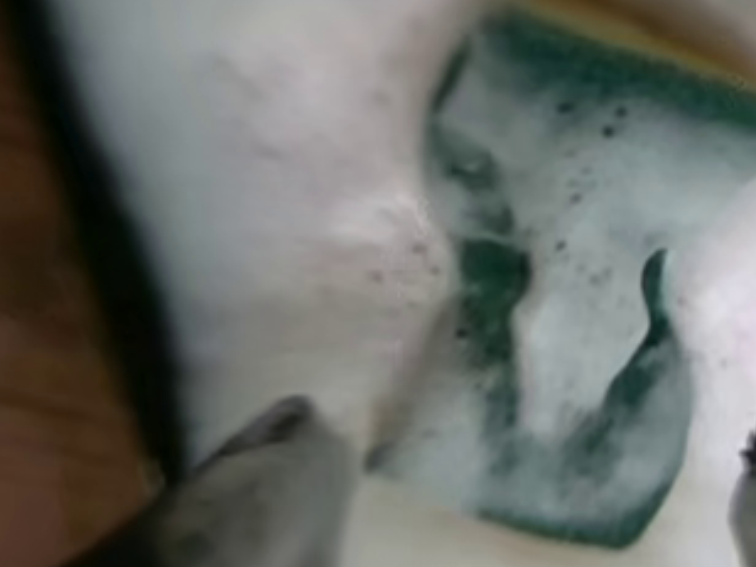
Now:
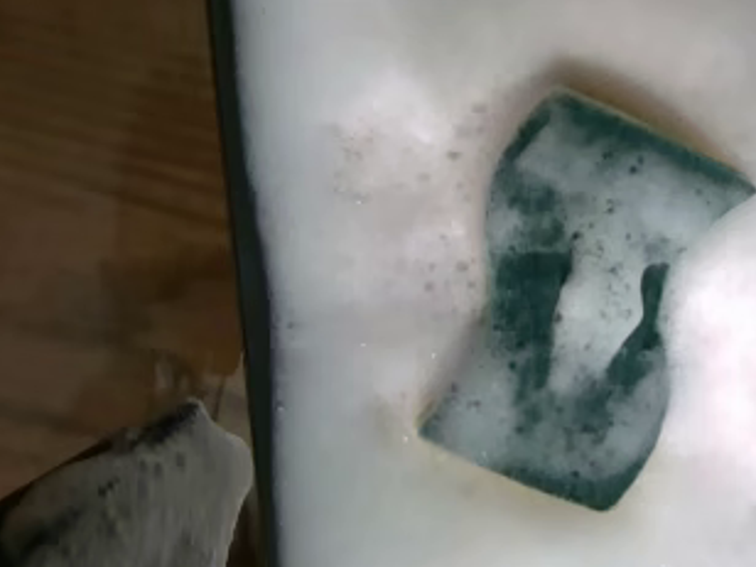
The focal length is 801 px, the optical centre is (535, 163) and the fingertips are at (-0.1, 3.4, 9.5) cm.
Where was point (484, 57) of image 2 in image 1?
out of view
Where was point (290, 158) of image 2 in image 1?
[153, 104]
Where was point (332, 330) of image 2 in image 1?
[250, 331]
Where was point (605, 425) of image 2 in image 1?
[609, 461]
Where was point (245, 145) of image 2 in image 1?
[74, 94]
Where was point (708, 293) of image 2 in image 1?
[746, 275]
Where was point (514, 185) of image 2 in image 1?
[446, 149]
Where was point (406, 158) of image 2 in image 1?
[322, 99]
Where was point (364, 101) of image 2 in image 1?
[248, 21]
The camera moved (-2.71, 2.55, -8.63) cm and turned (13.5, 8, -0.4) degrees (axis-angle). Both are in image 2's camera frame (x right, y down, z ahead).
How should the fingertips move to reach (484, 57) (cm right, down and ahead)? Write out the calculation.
Same point in image 1: out of view, so can't triangulate
Depth: about 23.6 cm
Right of the camera = (x - centre x) * depth / focal length = (484 - 535) * 23.6 / 801 = -1.5 cm
Down from the camera = (y - centre y) * depth / focal length = (57 - 163) * 23.6 / 801 = -3.1 cm
From the fingertips = (right, down, depth) - fingertips = (-1.5, -3.1, 23.6) - (-0.1, 3.4, 9.5) = (-1.4, -6.5, 14.1) cm
Between the fingers? no
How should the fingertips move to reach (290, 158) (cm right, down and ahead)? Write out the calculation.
Same point in image 1: (153, 104)
Lens distortion: small
With the camera's turn undone = (153, 104) rotated by (-13.5, -8, 0.4) degrees = (-1, 294)
Parallax in x = -1 - 290 = -291 px
Pixels from centre = -1 - 535 = -536 px
Depth = (focal length * move right - pixels from centre * move ahead) / parallax = (801 * (-2.71) - (-536) * (-8.63)) / (-291) = (-2170.71 - 4625.68) / (-291) = -6796.39 / (-291) = 23.4 cm
Right of the camera = (x - centre x) * depth / focal length = (290 - 535) * 23.4 / 801 = -7.2 cm
Down from the camera = (y - centre y) * depth / focal length = (158 - 163) * 23.4 / 801 = -0.1 cm
From the fingertips = (right, down, depth) - fingertips = (-7.2, -0.1, 23.4) - (-0.1, 3.4, 9.5) = (-7.1, -3.5, 13.9) cm
Between the fingers? no
